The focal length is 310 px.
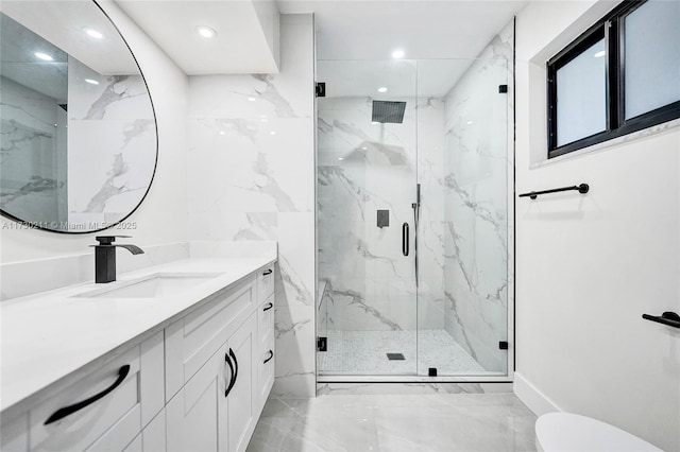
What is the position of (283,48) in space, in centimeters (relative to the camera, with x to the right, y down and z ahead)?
(-37, -116, 205)

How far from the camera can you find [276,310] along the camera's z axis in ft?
6.82

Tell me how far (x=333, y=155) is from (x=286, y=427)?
1.75 metres

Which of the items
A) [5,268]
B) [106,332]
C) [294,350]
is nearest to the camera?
[106,332]

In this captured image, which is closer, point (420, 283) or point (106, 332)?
point (106, 332)

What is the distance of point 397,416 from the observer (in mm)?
1849

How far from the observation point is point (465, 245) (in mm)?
2424

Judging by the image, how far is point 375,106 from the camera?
2320mm

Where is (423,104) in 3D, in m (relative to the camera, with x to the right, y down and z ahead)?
(0.63, -0.92, 2.37)

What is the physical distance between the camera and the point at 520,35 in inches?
79.9

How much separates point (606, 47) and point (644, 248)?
3.27ft

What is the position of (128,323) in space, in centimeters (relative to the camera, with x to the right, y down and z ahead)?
(-47, 22, 70)

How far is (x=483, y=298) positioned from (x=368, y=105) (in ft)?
5.48

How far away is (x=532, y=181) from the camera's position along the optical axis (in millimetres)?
1908

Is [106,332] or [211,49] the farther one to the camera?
[211,49]

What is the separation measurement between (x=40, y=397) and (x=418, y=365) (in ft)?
7.16

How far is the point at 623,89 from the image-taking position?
144 cm

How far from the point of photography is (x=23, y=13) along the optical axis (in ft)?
3.35

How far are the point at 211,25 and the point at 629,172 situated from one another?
1992 mm

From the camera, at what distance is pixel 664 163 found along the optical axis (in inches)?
45.2

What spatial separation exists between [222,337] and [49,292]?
1.98ft

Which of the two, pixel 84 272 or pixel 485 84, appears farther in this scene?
pixel 485 84

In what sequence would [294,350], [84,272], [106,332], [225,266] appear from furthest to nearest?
[294,350] → [225,266] → [84,272] → [106,332]
